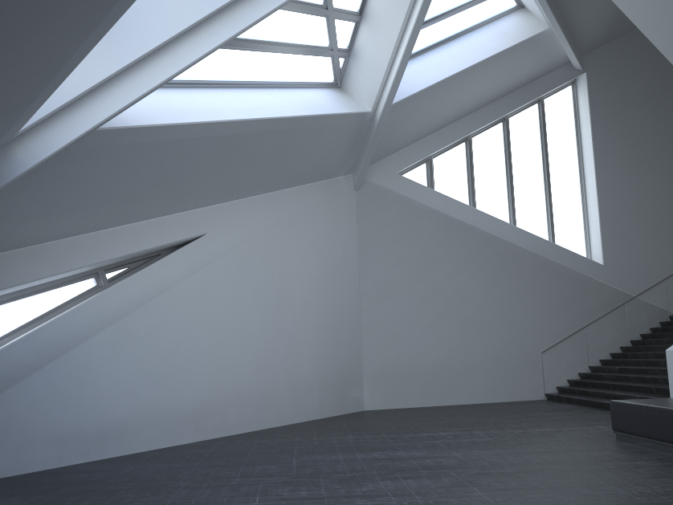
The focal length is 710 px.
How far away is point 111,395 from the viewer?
34.4ft

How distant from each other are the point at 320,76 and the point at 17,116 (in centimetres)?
987

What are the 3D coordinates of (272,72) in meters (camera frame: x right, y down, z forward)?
(-1.27, -3.59, 14.19)

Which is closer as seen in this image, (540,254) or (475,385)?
(475,385)

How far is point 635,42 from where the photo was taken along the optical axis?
22.3 m

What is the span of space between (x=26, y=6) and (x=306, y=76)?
40.1 feet

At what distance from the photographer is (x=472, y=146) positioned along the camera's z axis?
804 inches

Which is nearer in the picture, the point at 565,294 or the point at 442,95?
the point at 442,95

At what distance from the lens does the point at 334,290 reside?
16867 millimetres

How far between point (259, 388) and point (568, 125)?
13385 mm

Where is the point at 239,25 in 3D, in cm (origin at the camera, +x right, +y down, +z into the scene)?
(-134, -315, 985)

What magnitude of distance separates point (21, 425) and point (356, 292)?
9907mm

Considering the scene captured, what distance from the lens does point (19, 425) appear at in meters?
9.11

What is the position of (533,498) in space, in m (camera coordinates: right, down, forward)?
(1.81, 2.26, 6.56)

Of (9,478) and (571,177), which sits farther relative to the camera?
(571,177)

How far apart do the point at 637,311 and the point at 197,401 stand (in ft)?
46.3

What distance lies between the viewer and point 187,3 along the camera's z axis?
30.5 ft

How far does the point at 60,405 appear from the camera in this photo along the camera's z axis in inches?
382

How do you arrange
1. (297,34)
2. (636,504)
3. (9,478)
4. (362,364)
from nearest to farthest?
1. (636,504)
2. (9,478)
3. (297,34)
4. (362,364)

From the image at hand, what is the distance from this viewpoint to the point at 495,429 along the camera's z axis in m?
12.4

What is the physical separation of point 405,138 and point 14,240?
1134cm

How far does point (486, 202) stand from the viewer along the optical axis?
20.3 meters

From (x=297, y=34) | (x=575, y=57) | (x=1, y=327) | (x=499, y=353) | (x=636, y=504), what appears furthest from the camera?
(x=575, y=57)
